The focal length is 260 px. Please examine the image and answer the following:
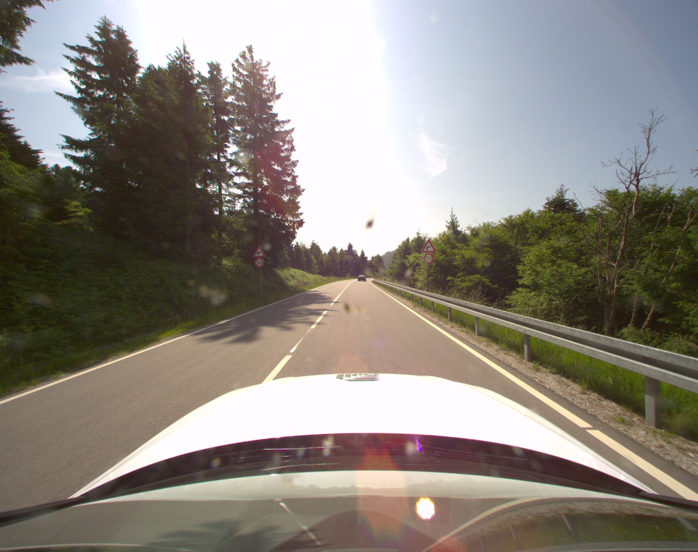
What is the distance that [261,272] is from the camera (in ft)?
85.9

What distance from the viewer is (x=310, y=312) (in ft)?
34.6

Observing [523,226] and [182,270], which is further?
[523,226]

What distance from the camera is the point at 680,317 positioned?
8.44 m

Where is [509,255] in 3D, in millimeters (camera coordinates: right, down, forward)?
(11962, -1461, 20111)

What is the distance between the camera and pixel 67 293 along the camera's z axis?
8176 millimetres

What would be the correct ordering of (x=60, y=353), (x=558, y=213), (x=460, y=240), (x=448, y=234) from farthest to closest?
(x=460, y=240) > (x=448, y=234) > (x=558, y=213) > (x=60, y=353)

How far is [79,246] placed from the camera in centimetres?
1197

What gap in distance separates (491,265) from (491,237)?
7.49 ft

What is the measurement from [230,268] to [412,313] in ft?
52.1

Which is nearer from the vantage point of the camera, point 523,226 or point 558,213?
point 558,213

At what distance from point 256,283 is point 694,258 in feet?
75.5

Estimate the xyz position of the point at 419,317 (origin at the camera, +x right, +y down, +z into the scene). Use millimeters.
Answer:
(2231, 1455, 8947)

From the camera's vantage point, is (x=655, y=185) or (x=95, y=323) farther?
(x=655, y=185)

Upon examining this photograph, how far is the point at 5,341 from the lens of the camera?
17.7ft

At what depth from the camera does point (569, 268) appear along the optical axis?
1361cm

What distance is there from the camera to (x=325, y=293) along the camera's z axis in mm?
20817

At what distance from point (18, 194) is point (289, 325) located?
11.4 meters

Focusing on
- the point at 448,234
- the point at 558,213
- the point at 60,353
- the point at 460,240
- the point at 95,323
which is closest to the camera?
the point at 60,353

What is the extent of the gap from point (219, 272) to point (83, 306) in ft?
32.3

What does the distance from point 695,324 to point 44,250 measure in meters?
22.2

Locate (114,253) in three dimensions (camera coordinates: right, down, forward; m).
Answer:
(-12.12, -1.06, 13.22)

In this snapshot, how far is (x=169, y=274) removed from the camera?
41.5 feet
